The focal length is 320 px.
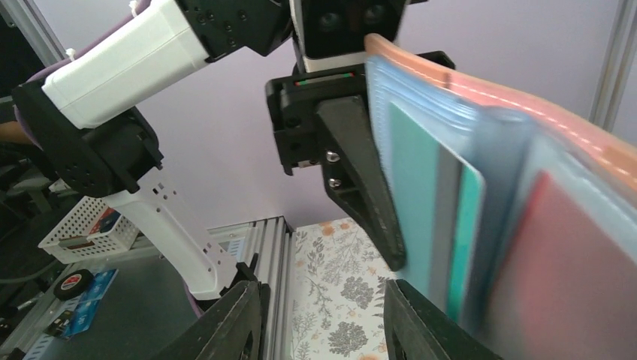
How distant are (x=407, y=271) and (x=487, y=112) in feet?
0.254

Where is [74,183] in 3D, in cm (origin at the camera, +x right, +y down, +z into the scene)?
(-26.6, 0.0, 34.6)

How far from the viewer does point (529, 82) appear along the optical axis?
0.636 metres

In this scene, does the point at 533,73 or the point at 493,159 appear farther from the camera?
the point at 533,73

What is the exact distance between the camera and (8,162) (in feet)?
6.965

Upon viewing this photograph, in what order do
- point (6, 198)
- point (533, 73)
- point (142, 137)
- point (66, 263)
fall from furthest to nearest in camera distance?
point (6, 198), point (66, 263), point (533, 73), point (142, 137)

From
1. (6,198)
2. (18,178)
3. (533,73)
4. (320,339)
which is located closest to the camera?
(320,339)

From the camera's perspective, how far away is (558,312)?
0.229 ft

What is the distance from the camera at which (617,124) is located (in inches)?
25.71

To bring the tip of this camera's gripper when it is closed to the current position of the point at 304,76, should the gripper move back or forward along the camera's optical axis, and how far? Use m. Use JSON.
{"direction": "forward", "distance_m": 0.069}

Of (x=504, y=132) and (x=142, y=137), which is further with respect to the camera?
(x=142, y=137)

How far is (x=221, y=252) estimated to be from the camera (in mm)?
466

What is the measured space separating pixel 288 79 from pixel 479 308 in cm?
13.1

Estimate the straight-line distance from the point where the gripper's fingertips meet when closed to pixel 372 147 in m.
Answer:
0.069

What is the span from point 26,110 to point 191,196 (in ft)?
1.595

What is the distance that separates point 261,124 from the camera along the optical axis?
0.669 meters

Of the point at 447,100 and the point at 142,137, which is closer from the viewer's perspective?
the point at 447,100

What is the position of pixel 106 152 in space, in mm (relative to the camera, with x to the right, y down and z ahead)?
(-221, -31, 332)

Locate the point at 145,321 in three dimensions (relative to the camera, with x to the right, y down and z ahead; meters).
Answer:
(-0.345, 0.274, 0.631)

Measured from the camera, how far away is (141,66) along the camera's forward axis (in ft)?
0.869

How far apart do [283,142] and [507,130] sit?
0.123m

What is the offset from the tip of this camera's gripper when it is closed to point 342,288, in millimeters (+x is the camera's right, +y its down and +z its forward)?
(39, 162, 504)

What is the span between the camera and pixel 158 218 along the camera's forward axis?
0.384 m

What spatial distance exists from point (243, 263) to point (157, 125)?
1.209 feet

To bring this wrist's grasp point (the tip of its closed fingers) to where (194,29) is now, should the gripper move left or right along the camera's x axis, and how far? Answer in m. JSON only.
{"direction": "left", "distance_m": 0.092}

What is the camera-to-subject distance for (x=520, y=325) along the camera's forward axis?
82 millimetres

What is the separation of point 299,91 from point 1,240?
2.483m
